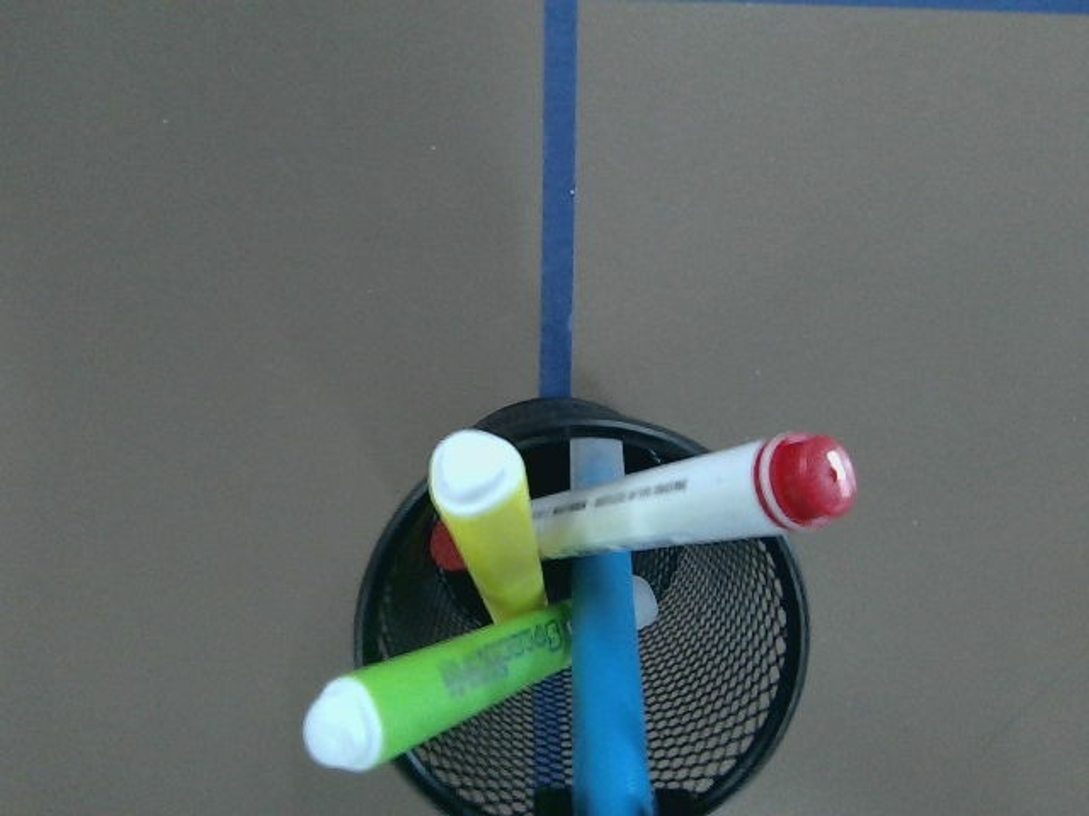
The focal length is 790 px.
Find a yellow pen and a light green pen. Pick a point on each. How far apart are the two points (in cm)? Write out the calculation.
Yellow pen: at (485, 519), depth ≈ 13.0 cm
Light green pen: at (446, 680), depth ≈ 14.0 cm
Offset across the image ≈ 3.1 cm
Depth offset = 14.0 - 13.0 = 1.0 cm
Straight-line distance = √(offset across the image² + depth offset²) = √(3.1² + 1.0²) = 3.3 cm
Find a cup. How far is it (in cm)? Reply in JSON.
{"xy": [768, 680], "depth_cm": 17.5}
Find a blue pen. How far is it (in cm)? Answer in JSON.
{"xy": [603, 699], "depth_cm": 15.5}
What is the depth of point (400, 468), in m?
0.244
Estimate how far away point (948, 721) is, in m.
0.261
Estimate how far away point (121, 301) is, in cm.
23.5
